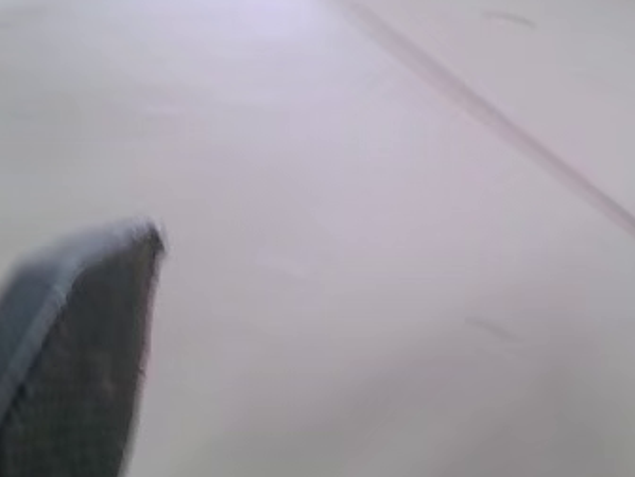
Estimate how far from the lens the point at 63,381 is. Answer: 6.8 cm
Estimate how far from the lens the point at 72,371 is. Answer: 7.0 cm
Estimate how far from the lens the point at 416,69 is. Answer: 28.2 cm
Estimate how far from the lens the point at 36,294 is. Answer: 7.0 cm
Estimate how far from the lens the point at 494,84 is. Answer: 27.2 cm
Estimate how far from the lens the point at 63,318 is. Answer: 6.9 cm
